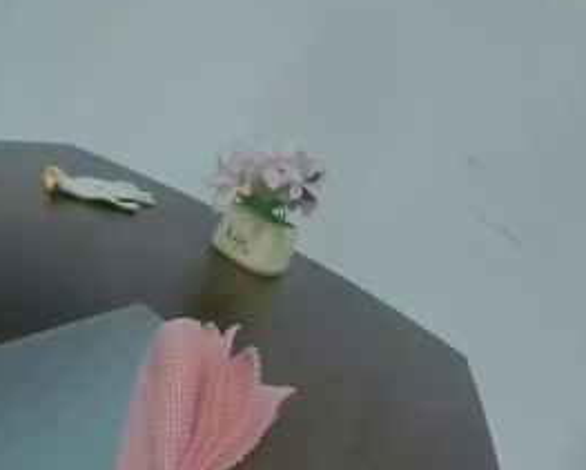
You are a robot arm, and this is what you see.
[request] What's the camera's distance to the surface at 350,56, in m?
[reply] About 0.76 metres.
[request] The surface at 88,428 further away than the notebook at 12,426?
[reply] Yes.
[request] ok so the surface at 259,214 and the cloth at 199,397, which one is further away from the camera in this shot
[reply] The surface at 259,214.
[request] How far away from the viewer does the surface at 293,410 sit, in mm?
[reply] About 261 millimetres.
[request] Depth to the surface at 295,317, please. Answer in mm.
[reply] About 441 millimetres.
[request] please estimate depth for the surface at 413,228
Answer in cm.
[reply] About 74 centimetres.
